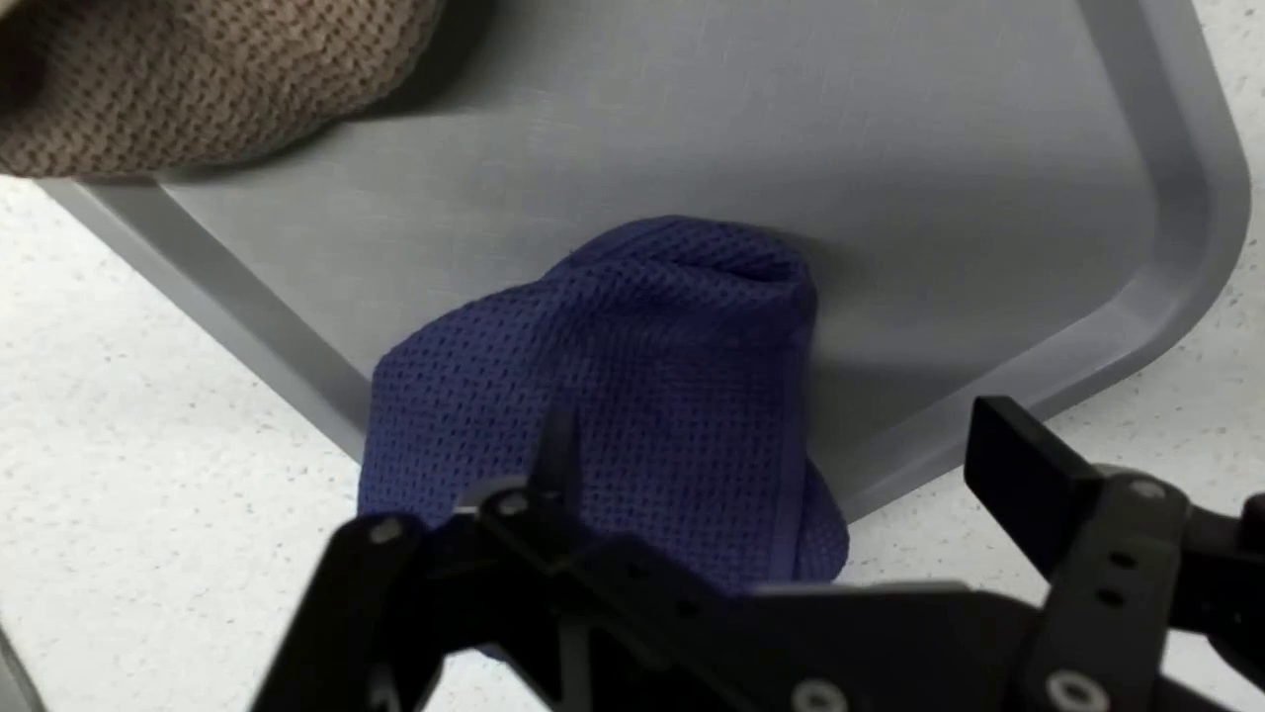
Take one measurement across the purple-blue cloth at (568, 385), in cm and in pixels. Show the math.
Physical size: about 14.0 cm
Edges: (381, 360), (803, 417)
Size in the image = sqrt((803 - 381)^2 + (417 - 360)^2) = 426 px
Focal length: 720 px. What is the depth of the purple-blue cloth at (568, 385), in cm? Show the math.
Distance from the camera = focal length * physical size / size in the image = 720 * 14.0 / 426 = 23.7 cm
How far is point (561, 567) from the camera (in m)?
0.094
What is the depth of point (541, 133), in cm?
23.2
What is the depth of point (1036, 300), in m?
0.262
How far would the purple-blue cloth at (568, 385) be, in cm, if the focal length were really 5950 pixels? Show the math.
Distance from the camera = focal length * physical size / size in the image = 5950 * 14.0 / 426 = 195.5 cm
